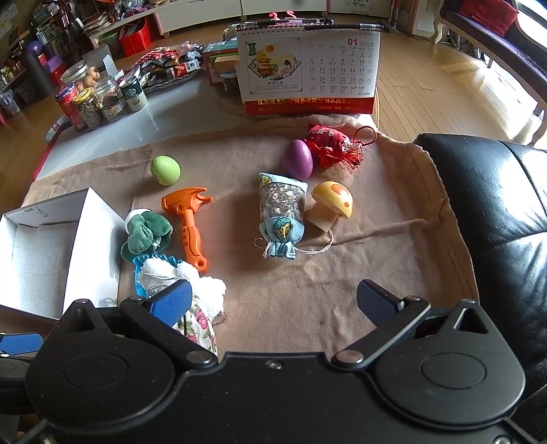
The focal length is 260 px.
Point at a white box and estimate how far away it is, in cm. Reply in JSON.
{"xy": [61, 244], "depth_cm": 29.7}
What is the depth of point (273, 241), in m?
0.300
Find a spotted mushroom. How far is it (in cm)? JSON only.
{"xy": [333, 198], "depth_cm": 30.4}
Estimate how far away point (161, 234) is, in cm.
30.9
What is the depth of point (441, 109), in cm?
122.4
